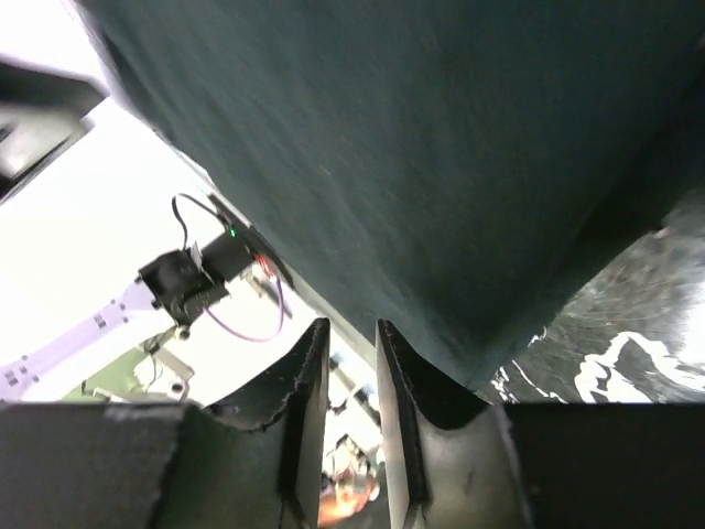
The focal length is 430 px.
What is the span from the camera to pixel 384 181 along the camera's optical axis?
0.427ft

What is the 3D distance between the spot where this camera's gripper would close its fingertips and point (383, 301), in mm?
46

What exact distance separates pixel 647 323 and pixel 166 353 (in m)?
1.065

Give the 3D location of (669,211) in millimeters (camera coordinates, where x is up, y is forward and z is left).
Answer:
(10, 77, -56)

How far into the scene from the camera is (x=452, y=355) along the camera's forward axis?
17.4cm

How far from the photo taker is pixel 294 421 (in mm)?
65

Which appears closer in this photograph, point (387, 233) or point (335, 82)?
point (335, 82)

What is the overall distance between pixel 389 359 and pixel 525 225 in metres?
0.045

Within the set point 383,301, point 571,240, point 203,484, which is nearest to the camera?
point 203,484

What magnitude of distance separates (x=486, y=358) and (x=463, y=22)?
117 millimetres

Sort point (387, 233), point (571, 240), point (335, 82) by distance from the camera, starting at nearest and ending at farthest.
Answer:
point (571, 240)
point (335, 82)
point (387, 233)

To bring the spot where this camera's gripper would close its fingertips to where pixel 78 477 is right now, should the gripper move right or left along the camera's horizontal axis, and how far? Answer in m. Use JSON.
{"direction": "left", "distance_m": 0.019}

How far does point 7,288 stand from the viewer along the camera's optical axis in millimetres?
763

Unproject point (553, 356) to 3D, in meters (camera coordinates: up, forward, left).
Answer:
(-0.030, 0.150, -0.069)

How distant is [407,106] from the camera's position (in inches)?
4.02

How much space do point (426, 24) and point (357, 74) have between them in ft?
0.094

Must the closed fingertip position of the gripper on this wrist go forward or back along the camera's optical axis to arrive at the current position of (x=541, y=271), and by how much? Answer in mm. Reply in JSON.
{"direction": "back", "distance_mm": 42}

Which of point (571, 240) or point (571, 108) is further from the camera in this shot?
point (571, 240)

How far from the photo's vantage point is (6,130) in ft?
0.741

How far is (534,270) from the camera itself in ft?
0.356

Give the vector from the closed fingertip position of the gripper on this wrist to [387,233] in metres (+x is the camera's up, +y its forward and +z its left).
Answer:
(0.032, 0.001, -0.012)

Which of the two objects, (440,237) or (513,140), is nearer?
(513,140)

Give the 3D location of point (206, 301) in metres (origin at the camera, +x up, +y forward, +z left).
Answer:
(-0.043, 0.581, 0.203)

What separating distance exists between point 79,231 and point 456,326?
817 mm

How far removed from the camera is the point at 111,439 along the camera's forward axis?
1.29 inches

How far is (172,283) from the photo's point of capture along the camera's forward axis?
1.789ft

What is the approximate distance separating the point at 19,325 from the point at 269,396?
96.4cm
